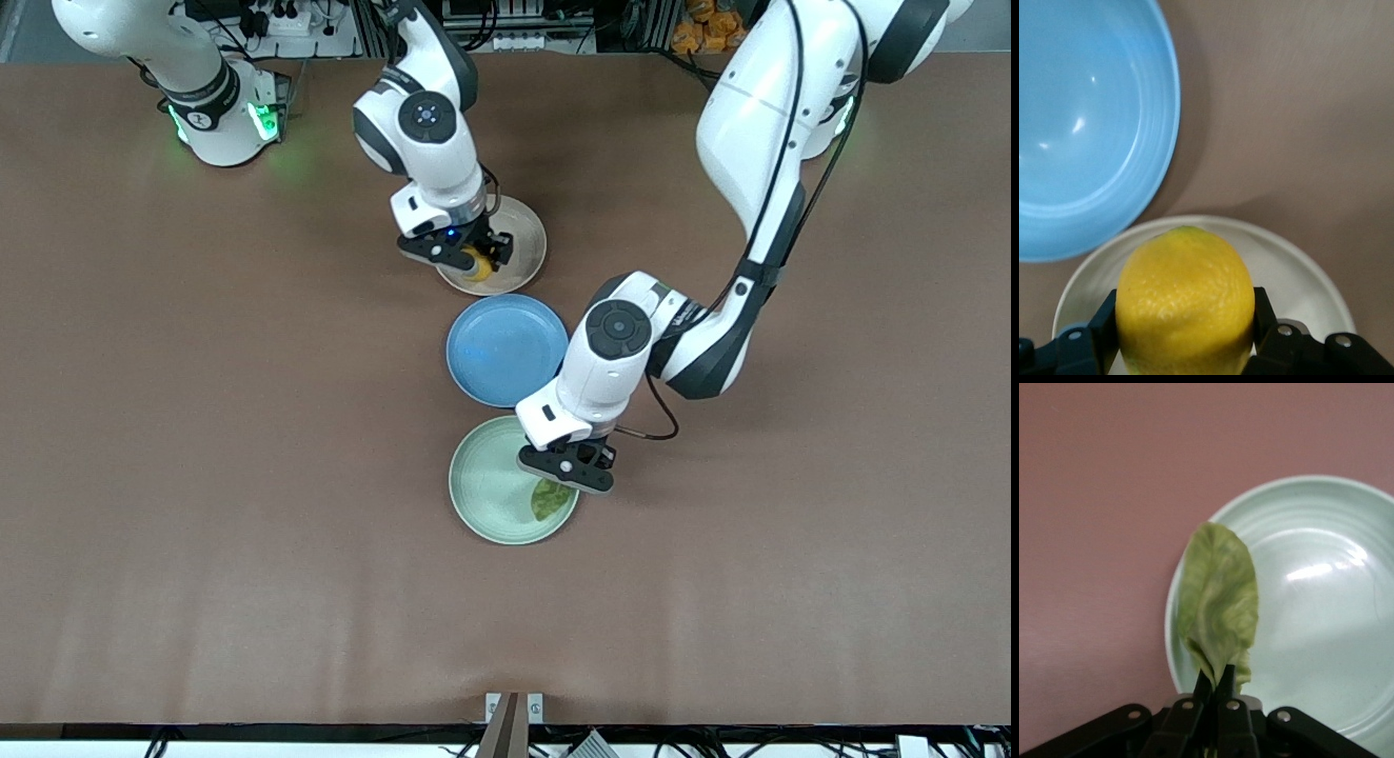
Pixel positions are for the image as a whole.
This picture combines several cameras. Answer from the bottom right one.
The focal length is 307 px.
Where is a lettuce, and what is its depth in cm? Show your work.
Position in the image: (1219, 603)
Edge pixels: (1178, 601), (1257, 612)
Span in pixels = sqrt((1257 - 1178)^2 + (612 - 601)^2) = 80 px
Actual span ≈ 4.8 cm
Depth = focal length * actual span / span in pixels = 307 * 4.8 / 80 = 18.4 cm
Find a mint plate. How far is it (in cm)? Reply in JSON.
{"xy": [1361, 620], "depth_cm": 20.3}
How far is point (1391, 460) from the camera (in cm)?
22.3
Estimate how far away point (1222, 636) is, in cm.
17.1
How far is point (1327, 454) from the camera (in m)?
0.221
